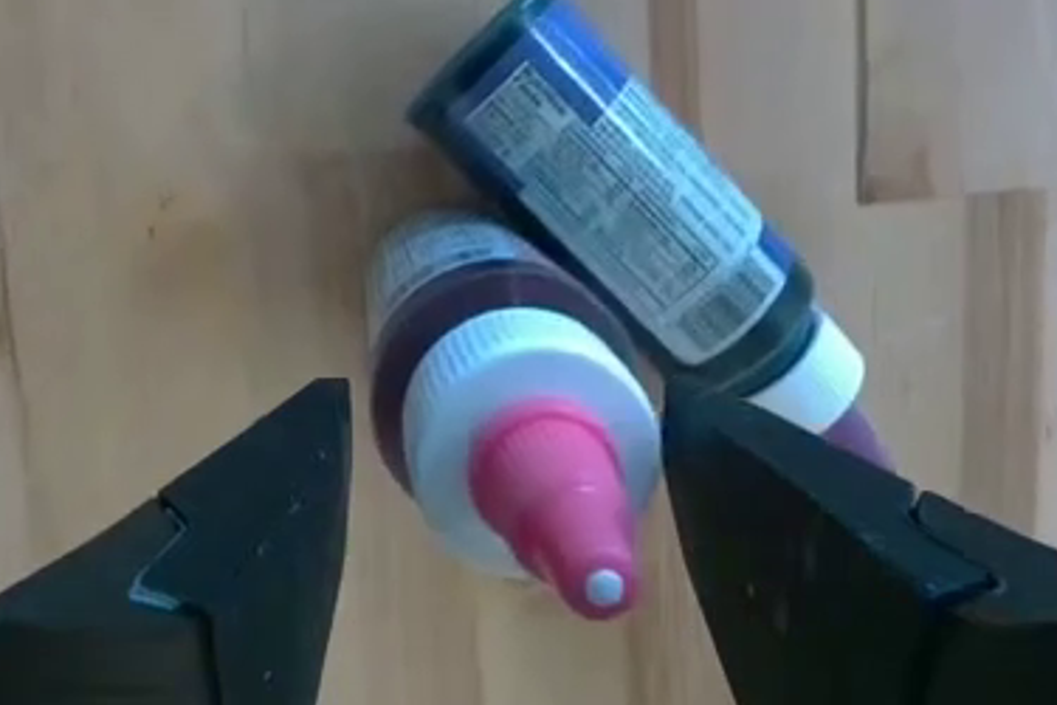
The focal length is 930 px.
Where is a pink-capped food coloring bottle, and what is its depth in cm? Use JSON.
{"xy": [489, 379], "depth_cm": 9.9}
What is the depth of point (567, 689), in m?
0.209
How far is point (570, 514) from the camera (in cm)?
8.7
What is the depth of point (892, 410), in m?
0.205
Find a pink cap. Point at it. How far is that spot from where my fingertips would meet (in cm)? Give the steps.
Where the fingertips would meet: at (533, 431), depth ≈ 10.9 cm
Pink cap: at (551, 509), depth ≈ 8.8 cm
Forward = object depth − fingertip depth = 8.8 − 10.9 = -2.1 cm
Right of the fingertips ≈ 0.0 cm
Down from the fingertips ≈ 0.4 cm
Total distance = √(forward² + right² + down²) = √((-2.1)² + 0.0² + 0.4²) = 2.1 cm
